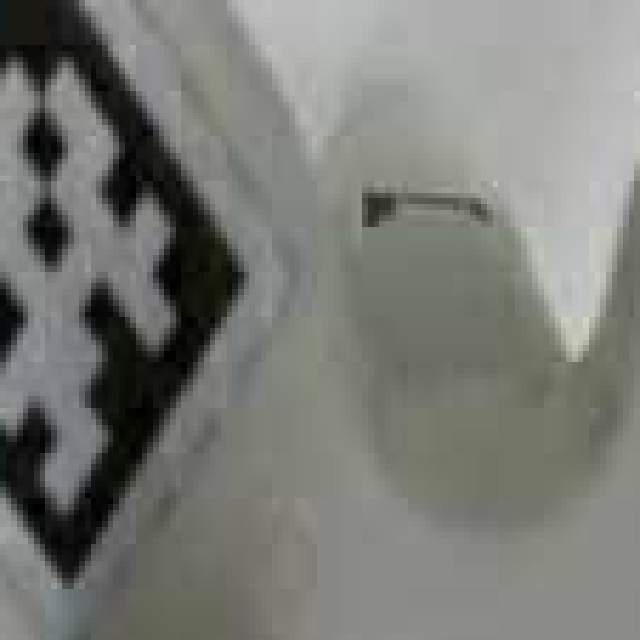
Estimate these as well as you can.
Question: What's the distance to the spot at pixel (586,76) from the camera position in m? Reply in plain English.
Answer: It's 0.169 m away.

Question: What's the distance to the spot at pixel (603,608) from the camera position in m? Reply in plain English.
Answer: It's 0.069 m away.

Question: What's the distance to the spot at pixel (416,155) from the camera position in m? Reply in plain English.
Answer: It's 0.167 m away.

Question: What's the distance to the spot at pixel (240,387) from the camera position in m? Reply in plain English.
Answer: It's 0.067 m away.

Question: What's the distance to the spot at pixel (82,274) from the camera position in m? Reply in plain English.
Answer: It's 0.064 m away.

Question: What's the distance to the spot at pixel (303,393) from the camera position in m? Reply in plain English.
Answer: It's 0.067 m away.

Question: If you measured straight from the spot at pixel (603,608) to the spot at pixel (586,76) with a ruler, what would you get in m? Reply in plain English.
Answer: Close to 0.111 m.

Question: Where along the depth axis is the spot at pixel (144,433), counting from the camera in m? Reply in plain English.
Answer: Looks like 0.067 m.

